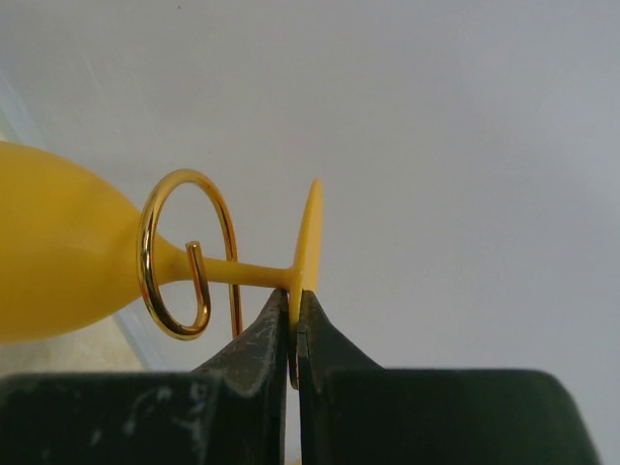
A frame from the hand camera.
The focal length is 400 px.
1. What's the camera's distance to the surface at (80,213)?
Around 0.13m
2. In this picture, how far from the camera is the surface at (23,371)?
Around 0.35m
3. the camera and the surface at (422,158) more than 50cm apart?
Nope
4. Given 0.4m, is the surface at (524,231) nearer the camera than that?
Yep
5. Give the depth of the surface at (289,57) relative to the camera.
Around 0.30m
